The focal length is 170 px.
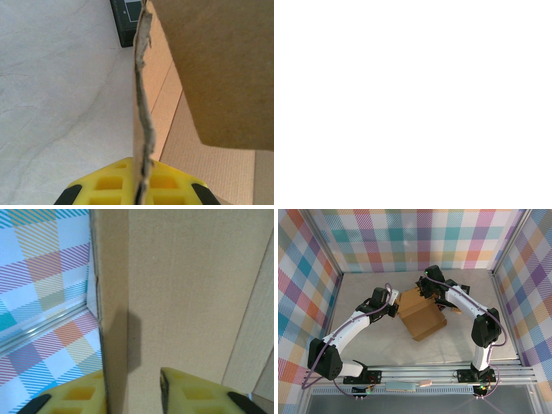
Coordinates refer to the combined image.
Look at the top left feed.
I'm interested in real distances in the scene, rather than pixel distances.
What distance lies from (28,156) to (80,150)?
0.238 ft

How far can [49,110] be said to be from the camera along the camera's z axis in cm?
25.7

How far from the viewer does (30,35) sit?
0.292m

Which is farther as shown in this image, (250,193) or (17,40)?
(17,40)

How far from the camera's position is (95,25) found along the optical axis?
31.0 cm

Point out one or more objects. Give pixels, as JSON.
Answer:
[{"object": "box", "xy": [205, 63]}]

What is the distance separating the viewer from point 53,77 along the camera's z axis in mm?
274

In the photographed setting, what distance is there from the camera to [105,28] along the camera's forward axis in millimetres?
310

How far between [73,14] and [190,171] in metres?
0.336

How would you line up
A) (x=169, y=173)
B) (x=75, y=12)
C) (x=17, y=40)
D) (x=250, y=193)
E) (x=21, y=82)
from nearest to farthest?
(x=169, y=173) < (x=250, y=193) < (x=21, y=82) < (x=17, y=40) < (x=75, y=12)

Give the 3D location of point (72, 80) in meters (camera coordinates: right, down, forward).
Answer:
(-0.101, -0.037, 0.274)

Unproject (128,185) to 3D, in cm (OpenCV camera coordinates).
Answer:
(-0.2, 3.1, 6.3)

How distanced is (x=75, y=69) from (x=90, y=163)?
6.05 inches

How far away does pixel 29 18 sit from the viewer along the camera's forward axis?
30.2 centimetres

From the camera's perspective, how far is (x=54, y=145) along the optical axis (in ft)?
0.796

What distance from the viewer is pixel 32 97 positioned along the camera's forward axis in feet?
0.855

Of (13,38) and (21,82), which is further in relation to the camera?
(13,38)

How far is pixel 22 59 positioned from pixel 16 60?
0.40 inches
